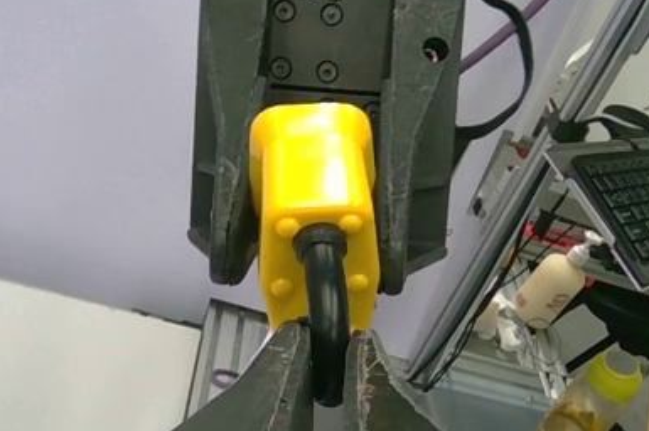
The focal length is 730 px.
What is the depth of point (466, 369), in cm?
104.8
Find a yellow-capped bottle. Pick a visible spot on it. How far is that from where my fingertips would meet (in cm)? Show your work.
Where the fingertips would meet: pixel (331, 339), depth: about 14.9 cm
Yellow-capped bottle: pixel (585, 411), depth: about 93.3 cm
Forward = object depth - fingertip depth = 93.3 - 14.9 = 78.4 cm
Right of the fingertips: about 29.9 cm
Down from the fingertips: about 18.1 cm
Total distance = sqrt(forward^2 + right^2 + down^2) = sqrt(78.4^2 + 29.9^2 + 18.1^2) = 85.8 cm
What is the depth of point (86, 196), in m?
0.85
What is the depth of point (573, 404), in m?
0.95
